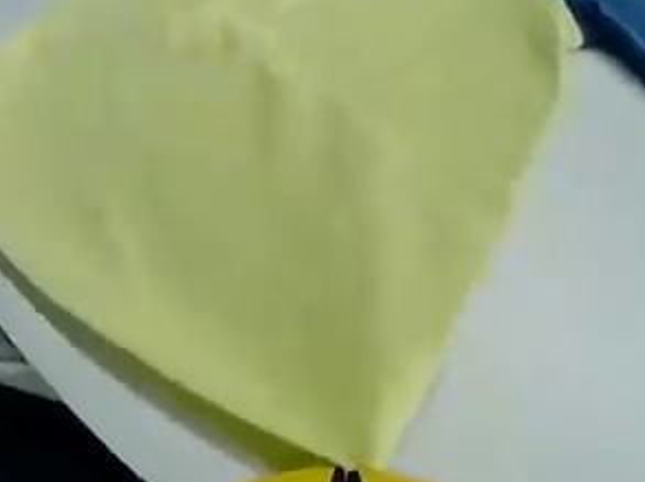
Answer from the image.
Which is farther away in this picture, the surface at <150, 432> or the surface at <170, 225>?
the surface at <170, 225>
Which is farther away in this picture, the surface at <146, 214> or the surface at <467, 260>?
the surface at <146, 214>
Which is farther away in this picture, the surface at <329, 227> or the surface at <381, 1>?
the surface at <381, 1>
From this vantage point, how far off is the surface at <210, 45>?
0.23 m
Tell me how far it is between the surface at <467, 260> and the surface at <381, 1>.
0.16 m
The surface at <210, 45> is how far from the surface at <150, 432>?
0.19 m
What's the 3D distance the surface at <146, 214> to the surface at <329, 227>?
0.08 m
